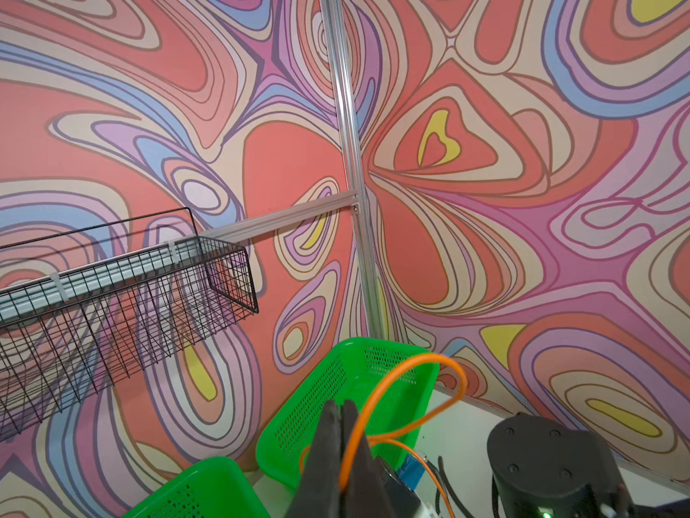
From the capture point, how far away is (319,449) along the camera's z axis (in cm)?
7.3

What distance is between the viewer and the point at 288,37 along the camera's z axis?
1.957 feet

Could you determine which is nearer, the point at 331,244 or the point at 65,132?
the point at 65,132

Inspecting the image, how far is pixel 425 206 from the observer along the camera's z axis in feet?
2.13

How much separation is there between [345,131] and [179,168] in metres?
0.39

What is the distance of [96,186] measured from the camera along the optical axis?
15.75 inches

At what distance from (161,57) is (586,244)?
73.6 centimetres

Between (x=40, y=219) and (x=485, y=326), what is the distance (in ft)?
2.55

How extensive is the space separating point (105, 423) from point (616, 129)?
84.2 cm

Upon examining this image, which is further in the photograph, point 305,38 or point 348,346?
point 348,346

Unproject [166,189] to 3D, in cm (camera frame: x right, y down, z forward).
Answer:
(-29.4, -10.6, 46.4)

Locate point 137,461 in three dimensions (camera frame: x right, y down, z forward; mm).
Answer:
(-335, 305, 458)

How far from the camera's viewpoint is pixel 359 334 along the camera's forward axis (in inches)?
32.99

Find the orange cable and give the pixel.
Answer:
(426, 355)

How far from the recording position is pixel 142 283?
444mm

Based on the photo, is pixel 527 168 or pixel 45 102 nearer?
pixel 45 102

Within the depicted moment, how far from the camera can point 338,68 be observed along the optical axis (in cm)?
67.0

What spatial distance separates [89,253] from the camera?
1.309 feet
